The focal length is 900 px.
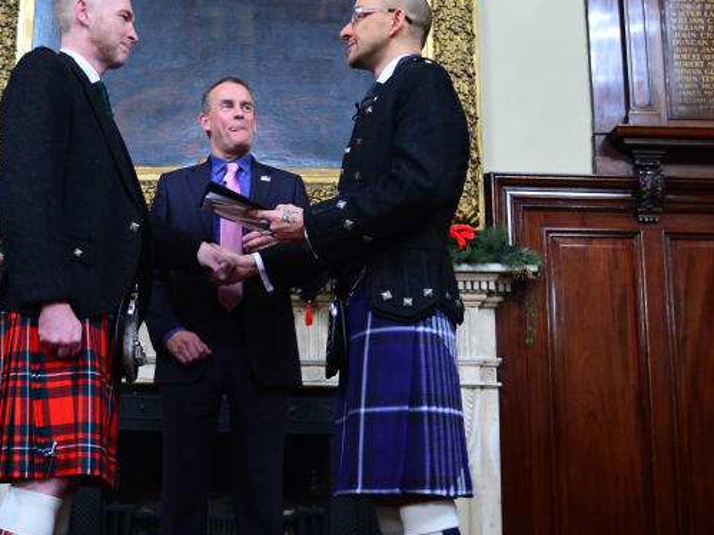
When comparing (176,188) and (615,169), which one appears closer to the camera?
(176,188)

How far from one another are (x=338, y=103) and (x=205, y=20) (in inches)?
29.1

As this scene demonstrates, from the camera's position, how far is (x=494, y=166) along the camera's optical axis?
13.7 ft

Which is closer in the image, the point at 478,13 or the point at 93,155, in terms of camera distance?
the point at 93,155

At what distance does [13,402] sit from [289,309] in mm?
1082

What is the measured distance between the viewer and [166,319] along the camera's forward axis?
2.68 metres

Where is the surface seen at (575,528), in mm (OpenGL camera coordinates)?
(901, -1091, -3862)

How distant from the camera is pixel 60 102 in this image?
1.98 metres

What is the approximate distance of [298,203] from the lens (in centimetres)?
297

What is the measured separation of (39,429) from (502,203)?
271cm

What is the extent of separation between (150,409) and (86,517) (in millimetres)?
497

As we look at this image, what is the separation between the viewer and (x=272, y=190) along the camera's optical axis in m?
2.92

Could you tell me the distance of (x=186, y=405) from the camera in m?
2.61

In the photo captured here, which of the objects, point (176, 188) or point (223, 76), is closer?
point (176, 188)

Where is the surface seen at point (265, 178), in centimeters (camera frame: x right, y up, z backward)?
(-30, 29, -294)

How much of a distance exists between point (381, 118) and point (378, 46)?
0.72 ft

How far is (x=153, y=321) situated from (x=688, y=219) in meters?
2.60

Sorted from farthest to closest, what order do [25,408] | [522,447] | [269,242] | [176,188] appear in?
[522,447] > [176,188] > [269,242] > [25,408]

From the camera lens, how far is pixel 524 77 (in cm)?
432

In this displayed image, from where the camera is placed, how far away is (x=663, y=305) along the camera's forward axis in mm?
4099

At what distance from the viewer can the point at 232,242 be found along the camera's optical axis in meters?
2.79

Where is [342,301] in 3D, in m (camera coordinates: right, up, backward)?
(-0.04, -0.08, -2.18)

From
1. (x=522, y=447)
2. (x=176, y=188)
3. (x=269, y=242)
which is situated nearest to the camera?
(x=269, y=242)
